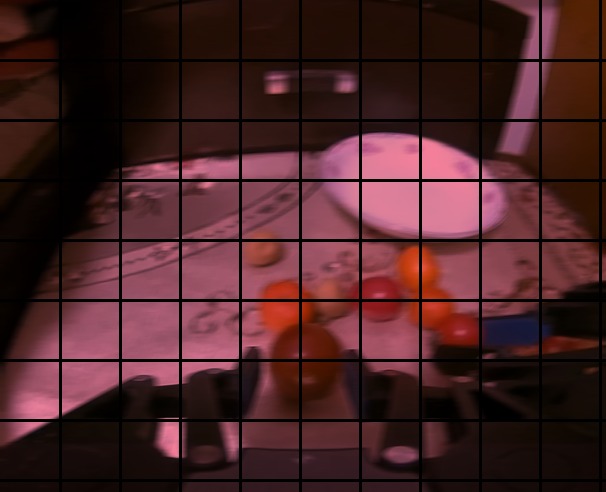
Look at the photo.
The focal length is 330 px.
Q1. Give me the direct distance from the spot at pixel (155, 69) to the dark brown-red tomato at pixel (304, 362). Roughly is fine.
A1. Approximately 32 cm.

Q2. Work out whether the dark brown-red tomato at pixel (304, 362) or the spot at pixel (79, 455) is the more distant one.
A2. The dark brown-red tomato at pixel (304, 362).

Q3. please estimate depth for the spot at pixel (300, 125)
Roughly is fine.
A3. Approximately 36 cm.

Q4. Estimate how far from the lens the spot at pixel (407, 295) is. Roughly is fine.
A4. Approximately 23 cm.

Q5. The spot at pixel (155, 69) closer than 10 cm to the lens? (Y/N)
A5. N.

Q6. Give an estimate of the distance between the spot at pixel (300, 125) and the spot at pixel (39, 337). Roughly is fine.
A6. Approximately 33 cm.

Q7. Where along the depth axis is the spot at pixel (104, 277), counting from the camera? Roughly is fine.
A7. Approximately 23 cm.

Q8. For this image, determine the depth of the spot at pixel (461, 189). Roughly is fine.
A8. Approximately 32 cm.

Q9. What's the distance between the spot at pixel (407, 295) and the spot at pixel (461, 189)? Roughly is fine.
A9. Approximately 16 cm.

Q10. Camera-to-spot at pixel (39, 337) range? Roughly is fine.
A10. Approximately 18 cm.

